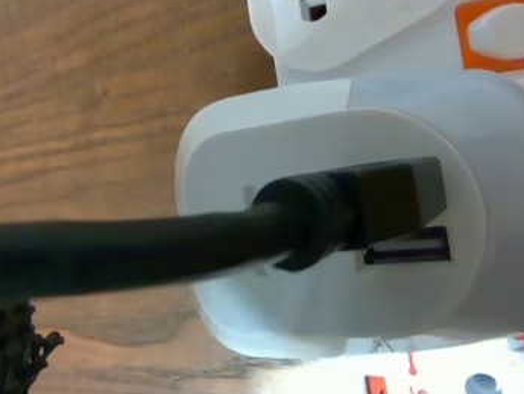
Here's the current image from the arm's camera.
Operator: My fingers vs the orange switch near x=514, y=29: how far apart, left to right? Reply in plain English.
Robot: It's 5.2 cm right.
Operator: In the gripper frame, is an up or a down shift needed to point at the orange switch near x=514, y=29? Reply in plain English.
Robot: Move up.
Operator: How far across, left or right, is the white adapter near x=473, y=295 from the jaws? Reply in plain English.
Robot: From here, 3.2 cm right.
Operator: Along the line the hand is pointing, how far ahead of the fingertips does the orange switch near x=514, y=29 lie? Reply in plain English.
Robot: 2.9 cm in the pointing direction.
